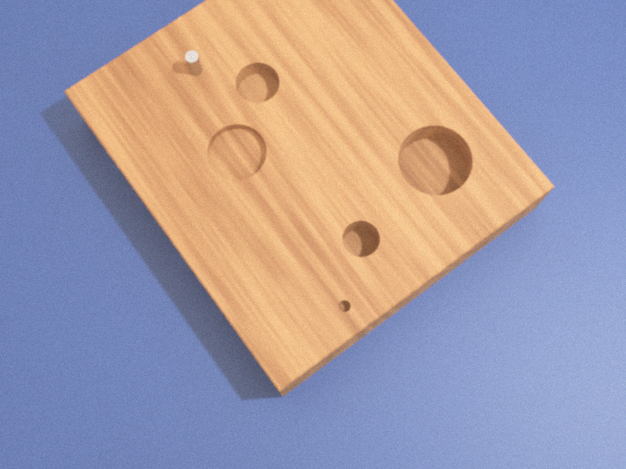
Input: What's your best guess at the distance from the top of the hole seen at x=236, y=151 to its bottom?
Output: 4 millimeters
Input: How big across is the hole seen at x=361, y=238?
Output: 13 millimeters
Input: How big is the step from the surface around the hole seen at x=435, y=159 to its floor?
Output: 13 millimeters
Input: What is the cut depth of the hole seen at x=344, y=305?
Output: 4 millimeters
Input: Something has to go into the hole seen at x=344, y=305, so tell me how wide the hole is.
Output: 4 millimeters
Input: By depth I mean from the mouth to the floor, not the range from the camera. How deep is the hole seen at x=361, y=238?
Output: 11 millimeters
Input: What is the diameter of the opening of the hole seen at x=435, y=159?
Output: 26 millimeters
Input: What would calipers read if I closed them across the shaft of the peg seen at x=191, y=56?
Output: 5 millimeters
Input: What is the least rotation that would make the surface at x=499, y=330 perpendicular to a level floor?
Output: 90 deg
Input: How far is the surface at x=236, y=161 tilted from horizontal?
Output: 0 deg
